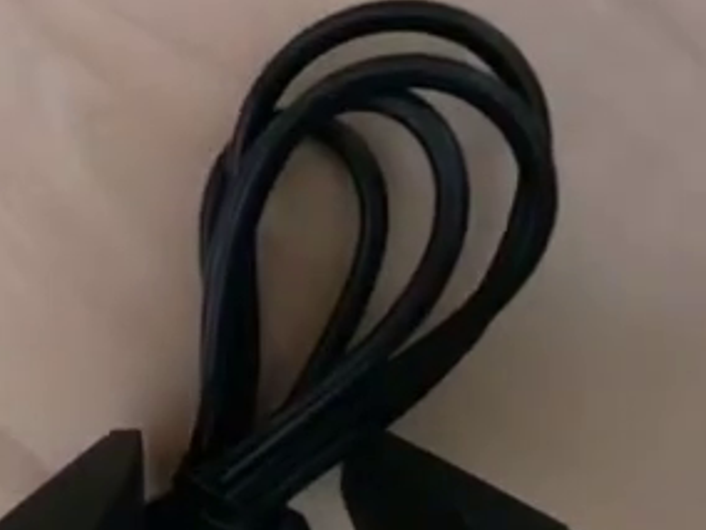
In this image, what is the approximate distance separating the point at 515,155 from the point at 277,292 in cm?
2.9

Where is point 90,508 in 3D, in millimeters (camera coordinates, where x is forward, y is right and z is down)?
(71, -24, 23)

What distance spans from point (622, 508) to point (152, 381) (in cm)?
5.4

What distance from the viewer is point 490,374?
93 mm

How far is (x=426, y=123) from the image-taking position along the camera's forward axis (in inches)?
3.39

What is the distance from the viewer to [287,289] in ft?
0.30

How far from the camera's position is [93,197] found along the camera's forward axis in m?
0.09

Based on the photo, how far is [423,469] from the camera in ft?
0.29

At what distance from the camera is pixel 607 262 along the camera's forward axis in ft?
0.30

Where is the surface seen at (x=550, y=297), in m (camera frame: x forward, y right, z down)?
(0.092, 0.020, 0.004)

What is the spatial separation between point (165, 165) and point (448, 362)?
37 millimetres

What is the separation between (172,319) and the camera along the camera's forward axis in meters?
0.09

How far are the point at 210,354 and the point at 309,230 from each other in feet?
0.06

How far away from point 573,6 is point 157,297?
0.171 ft

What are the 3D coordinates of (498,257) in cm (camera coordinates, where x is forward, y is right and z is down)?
(8.8, 1.4, -0.1)

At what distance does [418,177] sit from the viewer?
9.2 centimetres

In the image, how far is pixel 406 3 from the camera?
8.4 centimetres

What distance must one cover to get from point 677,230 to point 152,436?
61 mm
